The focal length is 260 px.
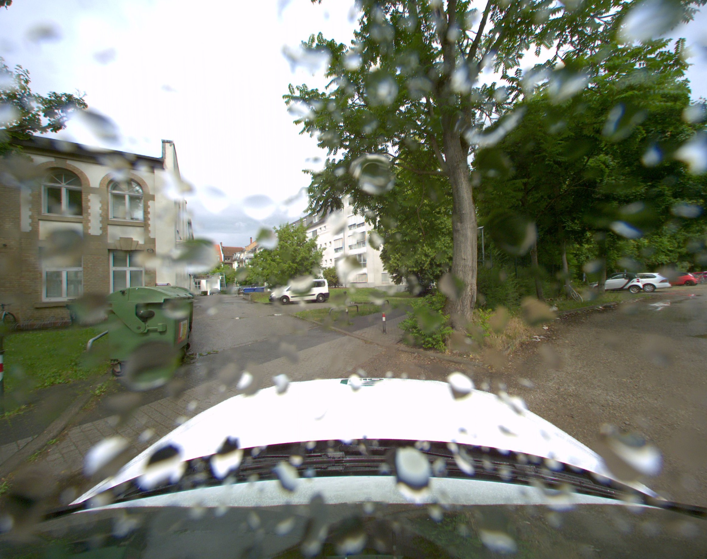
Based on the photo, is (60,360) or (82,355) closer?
(60,360)

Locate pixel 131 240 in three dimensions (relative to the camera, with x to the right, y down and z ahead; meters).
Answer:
(-10.79, -1.77, 12.56)

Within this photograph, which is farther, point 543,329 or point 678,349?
point 543,329

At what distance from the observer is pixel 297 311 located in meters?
14.1

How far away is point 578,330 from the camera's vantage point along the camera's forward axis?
6753 mm

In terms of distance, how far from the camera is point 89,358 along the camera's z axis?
4.92 metres

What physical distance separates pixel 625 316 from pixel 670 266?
49.5m

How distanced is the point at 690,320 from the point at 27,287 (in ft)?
76.5

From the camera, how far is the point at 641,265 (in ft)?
100

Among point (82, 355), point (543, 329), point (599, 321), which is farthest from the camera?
point (599, 321)

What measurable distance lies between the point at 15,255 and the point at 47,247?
93cm

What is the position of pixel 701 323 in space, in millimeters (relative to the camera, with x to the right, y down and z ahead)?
(9228, 1215, 7115)

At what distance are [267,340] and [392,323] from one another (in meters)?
4.02

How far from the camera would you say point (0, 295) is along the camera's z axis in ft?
34.3

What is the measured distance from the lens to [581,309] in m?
9.97

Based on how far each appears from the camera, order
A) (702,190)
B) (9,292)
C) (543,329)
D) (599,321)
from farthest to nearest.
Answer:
(702,190)
(9,292)
(599,321)
(543,329)

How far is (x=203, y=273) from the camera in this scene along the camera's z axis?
79964mm

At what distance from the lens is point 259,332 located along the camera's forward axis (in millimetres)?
7992

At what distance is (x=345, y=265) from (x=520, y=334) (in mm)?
37954

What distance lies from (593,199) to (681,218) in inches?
260

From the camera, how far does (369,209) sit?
6.01 m

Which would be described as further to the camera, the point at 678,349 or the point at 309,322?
the point at 309,322

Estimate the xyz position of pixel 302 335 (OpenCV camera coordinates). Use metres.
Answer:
(-1.55, 1.58, 7.37)
